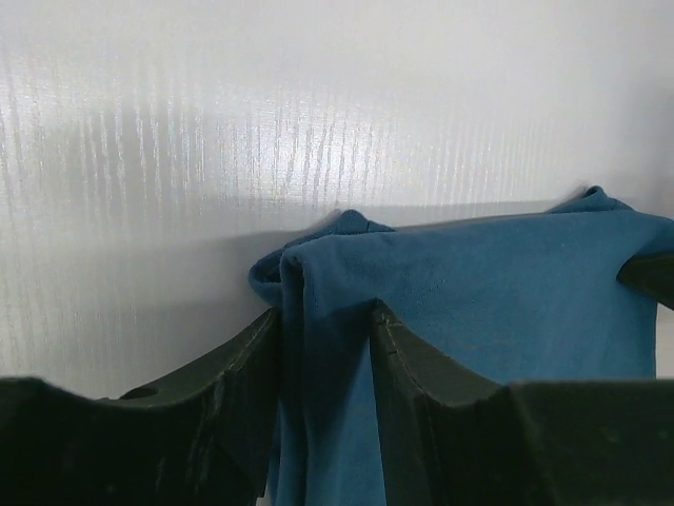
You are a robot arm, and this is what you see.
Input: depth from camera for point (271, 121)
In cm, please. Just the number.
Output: 13.7
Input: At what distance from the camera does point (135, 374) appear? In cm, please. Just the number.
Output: 13.1
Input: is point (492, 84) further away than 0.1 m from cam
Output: Yes.
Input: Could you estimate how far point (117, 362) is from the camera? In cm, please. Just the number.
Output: 12.8
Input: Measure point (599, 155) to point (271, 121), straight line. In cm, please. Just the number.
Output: 19.1
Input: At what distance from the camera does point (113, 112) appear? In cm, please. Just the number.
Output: 11.6
